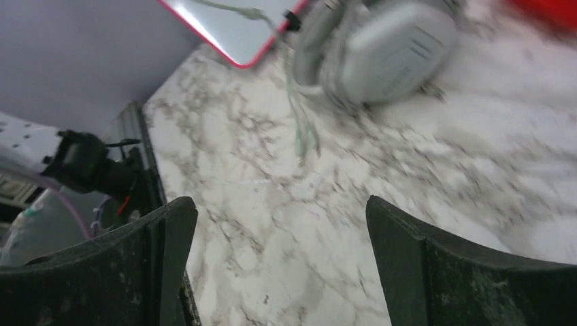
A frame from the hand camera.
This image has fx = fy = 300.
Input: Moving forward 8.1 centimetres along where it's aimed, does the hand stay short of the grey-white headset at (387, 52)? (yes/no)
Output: yes
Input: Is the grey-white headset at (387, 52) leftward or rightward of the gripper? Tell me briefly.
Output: Right, I think.
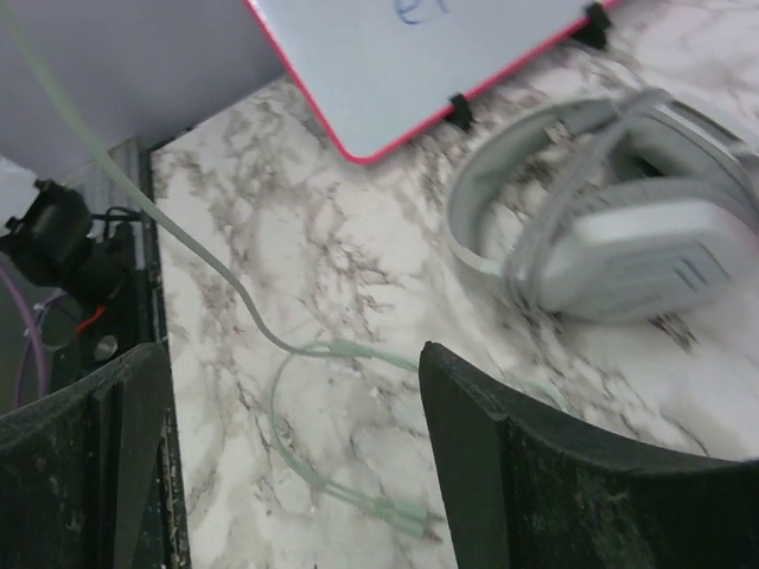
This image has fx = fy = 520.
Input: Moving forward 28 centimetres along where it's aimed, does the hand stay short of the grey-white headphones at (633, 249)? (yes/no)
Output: no
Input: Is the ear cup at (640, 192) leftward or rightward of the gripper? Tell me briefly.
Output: Right, I think.
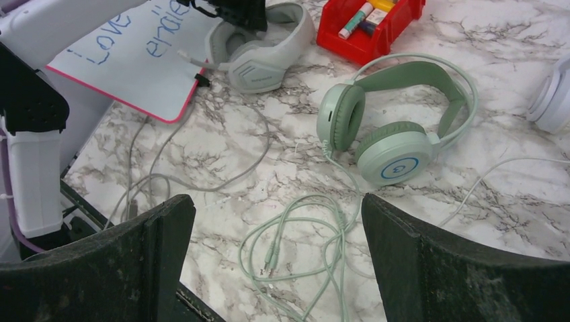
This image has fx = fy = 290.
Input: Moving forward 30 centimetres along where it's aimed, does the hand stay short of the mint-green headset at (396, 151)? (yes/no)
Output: no
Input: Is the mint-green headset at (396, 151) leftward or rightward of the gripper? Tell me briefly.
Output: Right, I think.
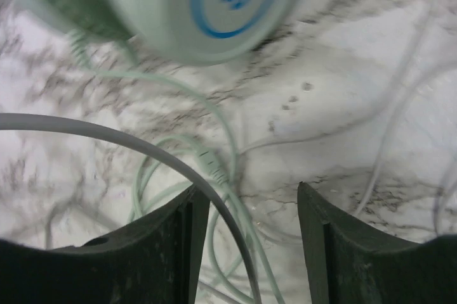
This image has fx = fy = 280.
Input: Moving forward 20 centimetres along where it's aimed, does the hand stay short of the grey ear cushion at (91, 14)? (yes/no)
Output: no
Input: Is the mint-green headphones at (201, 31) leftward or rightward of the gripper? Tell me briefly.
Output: Left, I think.
